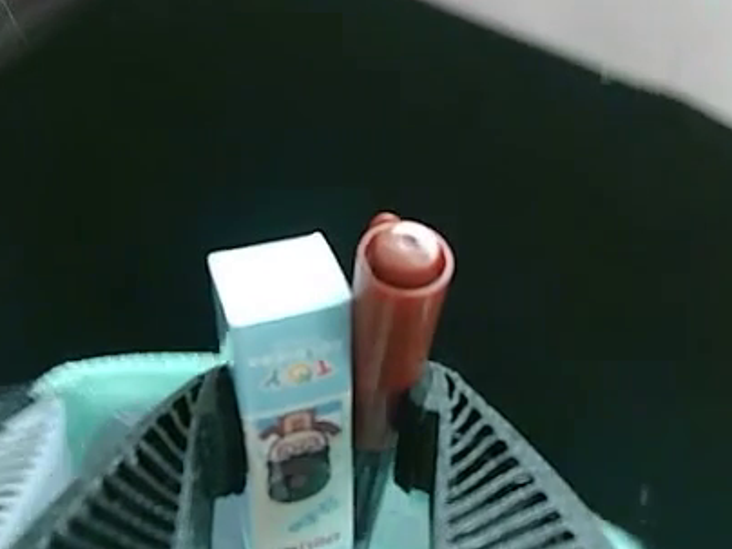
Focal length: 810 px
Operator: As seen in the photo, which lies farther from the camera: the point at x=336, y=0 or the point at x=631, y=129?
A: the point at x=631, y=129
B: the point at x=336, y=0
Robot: B
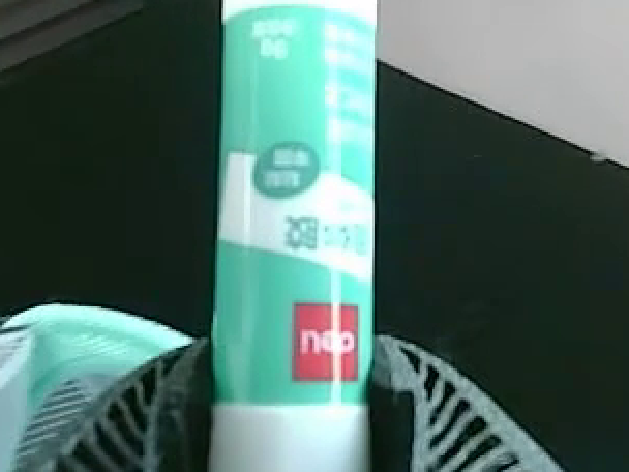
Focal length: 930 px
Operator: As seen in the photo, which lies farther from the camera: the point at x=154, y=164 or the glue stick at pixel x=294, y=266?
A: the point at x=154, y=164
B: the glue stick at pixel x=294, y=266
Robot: A
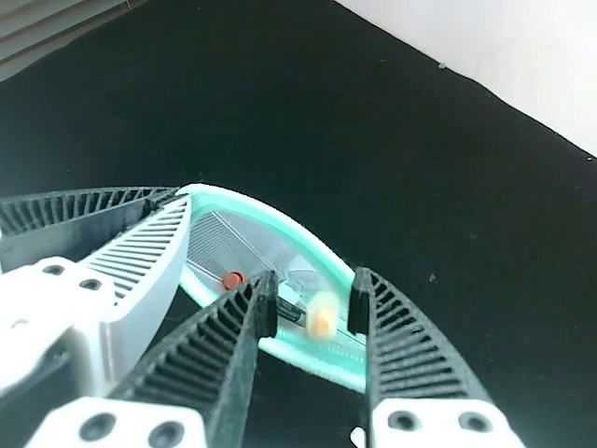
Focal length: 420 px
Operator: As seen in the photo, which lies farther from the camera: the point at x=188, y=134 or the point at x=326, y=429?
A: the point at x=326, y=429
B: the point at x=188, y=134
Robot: B
